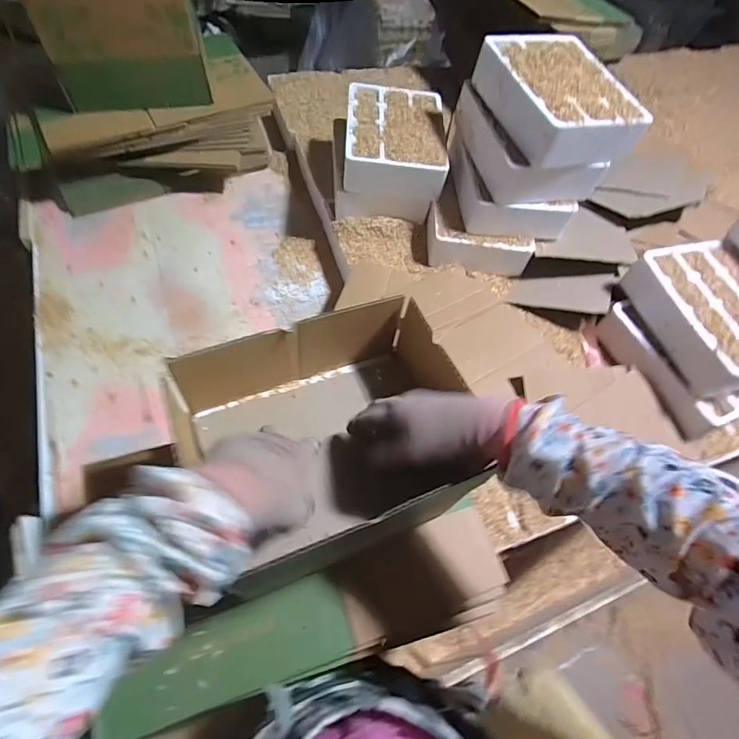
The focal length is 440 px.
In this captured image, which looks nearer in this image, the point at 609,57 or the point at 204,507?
the point at 204,507

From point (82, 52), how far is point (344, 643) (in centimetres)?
103.1

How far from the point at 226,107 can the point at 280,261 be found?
327 millimetres

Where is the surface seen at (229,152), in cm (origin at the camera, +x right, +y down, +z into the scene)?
(-29.8, -46.1, 94.6)

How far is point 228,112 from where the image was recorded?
0.908 m

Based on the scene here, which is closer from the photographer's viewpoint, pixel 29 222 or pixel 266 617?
pixel 266 617

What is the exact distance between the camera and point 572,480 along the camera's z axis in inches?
12.50

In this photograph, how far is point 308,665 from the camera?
0.454 metres

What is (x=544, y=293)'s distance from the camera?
0.843 m

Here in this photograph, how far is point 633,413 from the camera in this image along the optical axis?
72.0 centimetres

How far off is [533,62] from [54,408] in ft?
3.072

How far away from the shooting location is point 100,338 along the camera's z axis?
780mm

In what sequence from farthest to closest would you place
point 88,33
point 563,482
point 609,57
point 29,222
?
point 609,57 → point 29,222 → point 88,33 → point 563,482

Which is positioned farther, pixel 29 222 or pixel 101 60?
pixel 29 222

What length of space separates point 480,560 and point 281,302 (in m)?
0.581

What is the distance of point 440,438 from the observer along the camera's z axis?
1.144ft

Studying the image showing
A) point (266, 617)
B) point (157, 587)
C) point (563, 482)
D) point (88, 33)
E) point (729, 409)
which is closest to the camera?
point (157, 587)

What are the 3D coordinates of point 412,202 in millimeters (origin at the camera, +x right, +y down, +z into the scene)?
(90, -348, 927)

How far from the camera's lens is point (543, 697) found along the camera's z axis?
0.266 meters

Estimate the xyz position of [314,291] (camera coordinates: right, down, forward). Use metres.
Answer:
(-0.110, -0.156, 0.891)

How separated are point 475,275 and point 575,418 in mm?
575

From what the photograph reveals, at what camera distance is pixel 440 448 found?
1.143 feet

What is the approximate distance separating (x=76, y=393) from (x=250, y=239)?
0.444m
